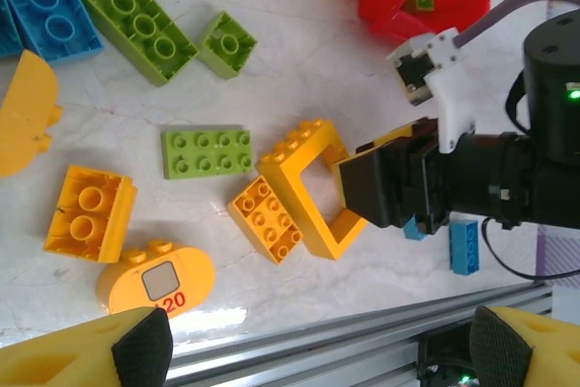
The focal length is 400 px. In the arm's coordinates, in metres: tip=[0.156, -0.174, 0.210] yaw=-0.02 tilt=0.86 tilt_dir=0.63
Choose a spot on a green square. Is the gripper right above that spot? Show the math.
Green square: at (192, 153)
Spot straight below the gripper: (114, 249)
Offset right in the picture ≈ 0.055 m
Offset up in the picture ≈ 0.055 m
Picture right, in the arm's axes = (cos(yaw), sin(yaw)) = (cos(-0.02), sin(-0.02)) = (1.000, -0.020)
Picture up, in the arm's axes = (-sin(yaw), cos(yaw)) = (0.020, 1.000)
Move = offset right × picture right + offset up × picture up = 0.055 × (1.000, -0.020) + 0.055 × (0.020, 1.000) = (0.056, 0.054) m
Goal = tip + move = (0.156, -0.174) + (0.056, 0.054) = (0.212, -0.120) m
Distance to move = √(0.056² + 0.054²) = 0.078 m
Lined up (within 0.02 m)? 0.078 ≥ 0.02, so no
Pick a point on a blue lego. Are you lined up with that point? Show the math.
Blue lego: at (53, 19)
Spot straight below the gripper: (114, 249)
Offset right in the picture ≈ -0.027 m
Offset up in the picture ≈ 0.119 m
Picture right, in the arm's axes = (cos(yaw), sin(yaw)) = (cos(-0.02), sin(-0.02)) = (1.000, -0.020)
Picture up, in the arm's axes = (-sin(yaw), cos(yaw)) = (0.020, 1.000)
Move = offset right × picture right + offset up × picture up = -0.027 × (1.000, -0.020) + 0.119 × (0.020, 1.000) = (-0.025, 0.120) m
Goal = tip + move = (0.156, -0.174) + (-0.025, 0.120) = (0.131, -0.054) m
Distance to move = √((-0.025)² + 0.120²) = 0.123 m
Lined up (within 0.02 m)? 0.123 ≥ 0.02, so no
